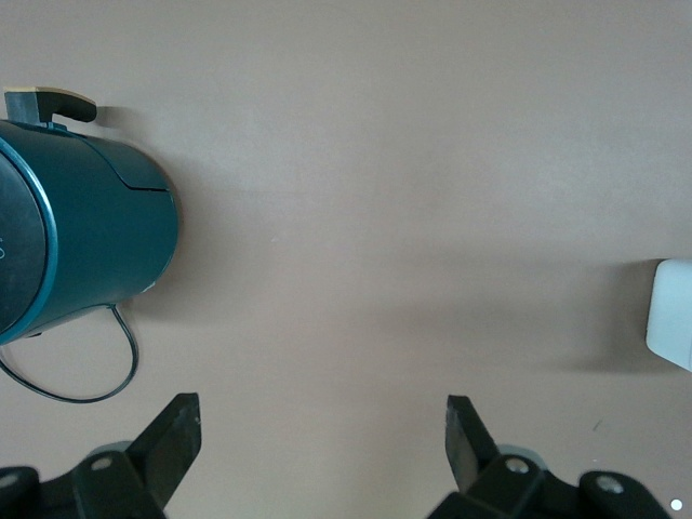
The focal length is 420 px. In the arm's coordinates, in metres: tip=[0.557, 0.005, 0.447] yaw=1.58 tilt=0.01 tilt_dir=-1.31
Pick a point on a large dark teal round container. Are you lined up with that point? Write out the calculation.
Large dark teal round container: at (90, 218)
Spot straight below the gripper: (345, 279)
Error right in the image ≈ -0.239 m
Error up in the image ≈ 0.089 m
Image right, in the arm's axes = (cos(yaw), sin(yaw)) = (cos(1.58), sin(1.58)) = (-0.009, 1.000)
Image up, in the arm's axes = (-sin(yaw), cos(yaw)) = (-1.000, -0.009)
Move = error right * image right + error up * image up = -0.239 * (-0.009, 1.000) + 0.089 * (-1.000, -0.009) = (-0.087, -0.240) m
Goal = tip + move = (0.557, 0.005) + (-0.087, -0.240) = (0.470, -0.235) m
Length of the move = sqrt((-0.087)^2 + (-0.240)^2) = 0.255 m
Lined up (within 0.02 m)? 0.255 >= 0.02, so no
